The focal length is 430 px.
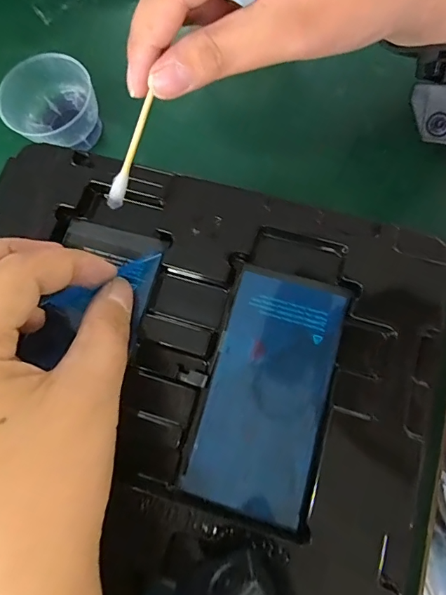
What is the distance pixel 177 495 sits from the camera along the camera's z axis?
18.6 cm

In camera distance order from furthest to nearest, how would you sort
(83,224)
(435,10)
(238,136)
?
1. (238,136)
2. (83,224)
3. (435,10)

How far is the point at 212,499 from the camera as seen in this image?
0.185 m

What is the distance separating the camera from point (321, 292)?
19.0 centimetres

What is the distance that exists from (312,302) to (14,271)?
0.118 meters

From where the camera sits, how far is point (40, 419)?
0.457ft

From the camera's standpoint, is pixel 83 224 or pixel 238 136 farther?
pixel 238 136

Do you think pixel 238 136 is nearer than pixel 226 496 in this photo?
No

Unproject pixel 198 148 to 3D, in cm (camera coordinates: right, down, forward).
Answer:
(-1.8, -11.3, 30.7)

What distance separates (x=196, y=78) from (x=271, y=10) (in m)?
0.038

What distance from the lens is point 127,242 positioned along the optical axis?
0.673 ft

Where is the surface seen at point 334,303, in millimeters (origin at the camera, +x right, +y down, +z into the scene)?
(50, 1, 189)

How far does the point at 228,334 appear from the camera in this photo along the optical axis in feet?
0.636

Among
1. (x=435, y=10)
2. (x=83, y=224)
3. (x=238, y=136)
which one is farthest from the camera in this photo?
(x=238, y=136)

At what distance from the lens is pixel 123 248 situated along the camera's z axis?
0.670ft

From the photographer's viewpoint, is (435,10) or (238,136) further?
(238,136)

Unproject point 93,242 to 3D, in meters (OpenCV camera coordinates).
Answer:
(-0.061, -0.028, 0.207)

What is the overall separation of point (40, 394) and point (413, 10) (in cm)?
19.8

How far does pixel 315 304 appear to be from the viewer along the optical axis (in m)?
0.189

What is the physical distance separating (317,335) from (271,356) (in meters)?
0.022

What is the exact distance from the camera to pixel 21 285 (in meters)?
0.151

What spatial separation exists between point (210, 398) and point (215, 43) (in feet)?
0.472
